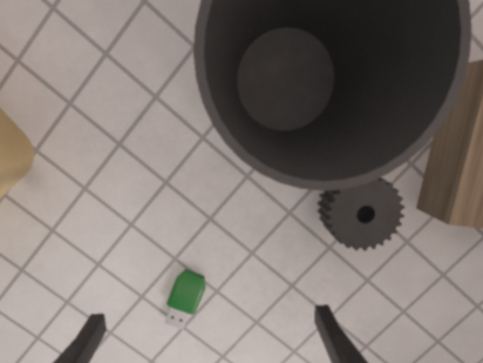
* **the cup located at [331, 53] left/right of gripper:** Right.
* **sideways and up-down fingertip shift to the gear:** 83 mm to the right and 34 mm up.
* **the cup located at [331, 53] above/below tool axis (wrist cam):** 114 mm up.
